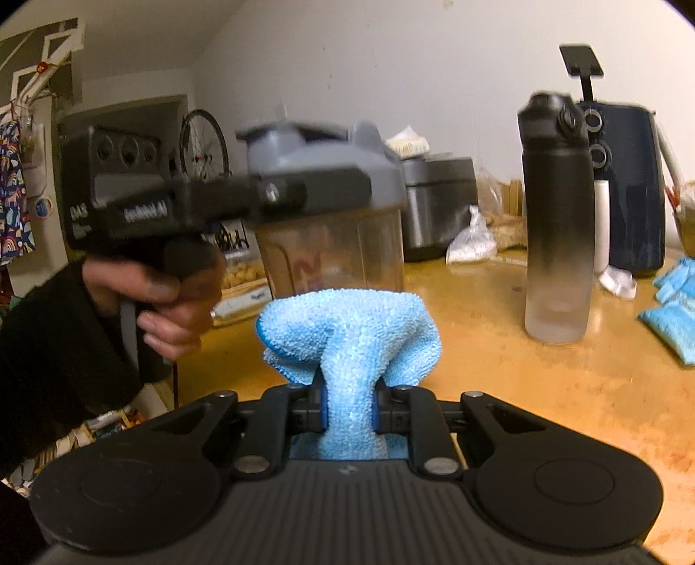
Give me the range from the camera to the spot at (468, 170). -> 632 millimeters from the camera.
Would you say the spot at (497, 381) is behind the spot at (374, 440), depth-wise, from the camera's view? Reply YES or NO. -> YES
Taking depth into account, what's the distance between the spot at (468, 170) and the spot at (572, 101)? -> About 453 millimeters.
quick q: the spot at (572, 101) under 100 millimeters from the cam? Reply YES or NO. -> NO
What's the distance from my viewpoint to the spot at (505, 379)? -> About 246 millimeters from the camera.
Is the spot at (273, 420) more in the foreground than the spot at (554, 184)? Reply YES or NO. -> YES
